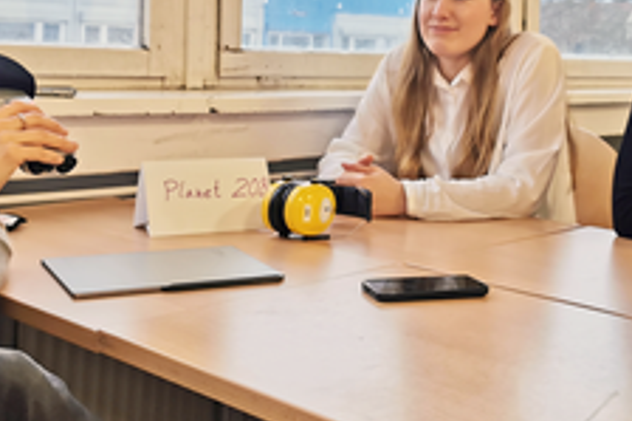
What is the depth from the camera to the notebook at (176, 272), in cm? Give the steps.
Edge pixels: (54, 278), (266, 264)
Physical size across the view ≈ 30.6 cm
Size in the image = √((266 - 54)² + (278 - 264)²) = 212 px
Focal length ≈ 930 px
Distance from the camera = focal length × physical size / size in the image = 930 × 30.6 / 212 = 134.2 cm
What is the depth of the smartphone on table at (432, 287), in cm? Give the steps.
Edge pixels: (363, 291), (486, 284)
Physical size across the view ≈ 16.6 cm
Size in the image = √((486 - 363)² + (291 - 284)²) = 123 px
Distance from the camera = focal length × physical size / size in the image = 930 × 16.6 / 123 = 125.5 cm
